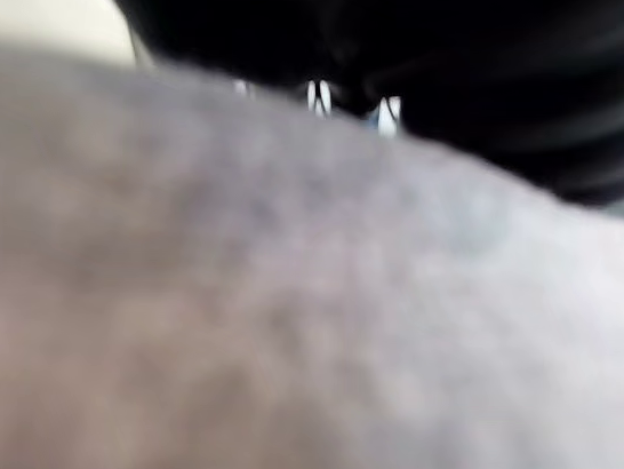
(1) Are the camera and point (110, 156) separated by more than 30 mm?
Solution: yep
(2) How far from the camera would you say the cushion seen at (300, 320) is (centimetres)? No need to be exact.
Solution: 6 cm
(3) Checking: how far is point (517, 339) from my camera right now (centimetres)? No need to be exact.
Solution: 6 cm
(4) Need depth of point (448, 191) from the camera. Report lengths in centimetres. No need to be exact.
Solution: 7 cm
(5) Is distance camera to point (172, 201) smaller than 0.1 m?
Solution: yep
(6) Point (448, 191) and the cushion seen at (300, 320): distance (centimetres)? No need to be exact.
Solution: 4 cm
